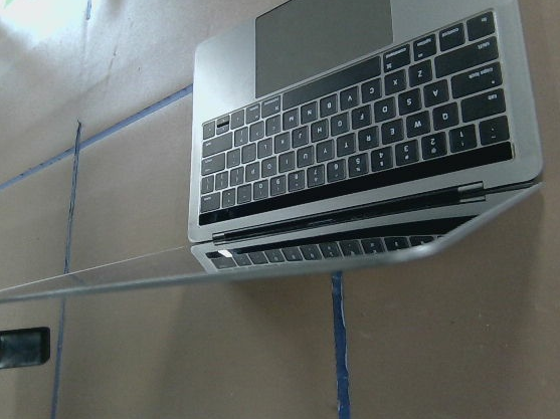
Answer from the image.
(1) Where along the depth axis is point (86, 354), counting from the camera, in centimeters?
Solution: 52.8 cm.
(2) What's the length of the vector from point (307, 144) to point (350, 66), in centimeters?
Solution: 6.9 cm.
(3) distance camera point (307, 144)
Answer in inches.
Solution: 14.9 in.
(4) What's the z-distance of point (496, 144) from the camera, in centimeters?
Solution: 28.4 cm.
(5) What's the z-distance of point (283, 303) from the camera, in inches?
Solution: 14.6 in.
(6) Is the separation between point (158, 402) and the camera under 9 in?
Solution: No.
